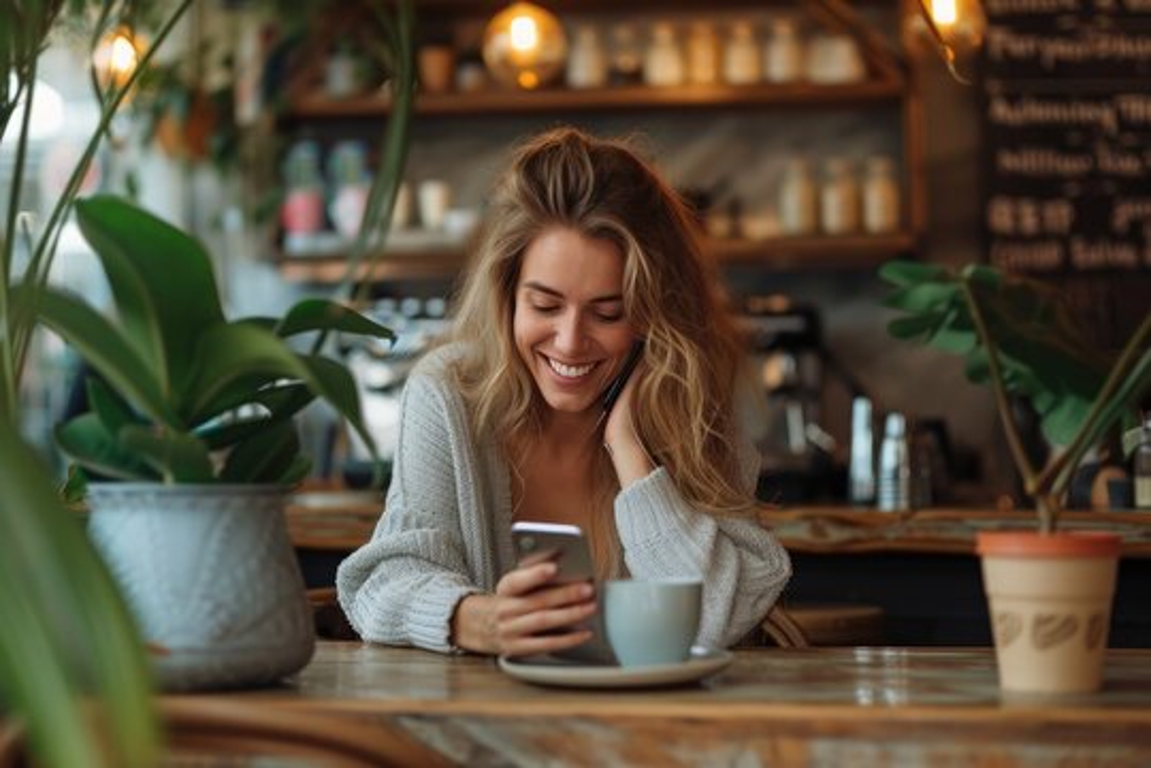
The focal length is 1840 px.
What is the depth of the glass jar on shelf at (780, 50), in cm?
544.5
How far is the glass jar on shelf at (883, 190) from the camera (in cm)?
539.5
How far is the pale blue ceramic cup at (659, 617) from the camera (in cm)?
153.2
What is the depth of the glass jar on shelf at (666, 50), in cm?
547.7
